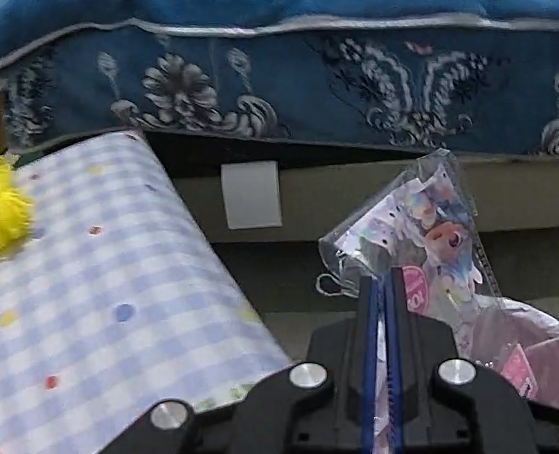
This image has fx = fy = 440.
[INFO] nearer to lens (the spot at <272, 310> / the spot at <475, 120>): The spot at <475, 120>.
[INFO] the spot at <333, 1> distance to camera: 17.2 inches.
[INFO] viewer distance to the spot at <374, 31>: 17.8 inches.
[INFO] distance camera to the spot at <274, 382>: 3.2 inches.
[INFO] the spot at <304, 446> depth from viewpoint: 2.7 inches.
[INFO] estimated 3D distance, the spot at <374, 31> to the spot at <304, 446>: 18.6 inches.
[INFO] the spot at <31, 33> camera distance: 17.8 inches.
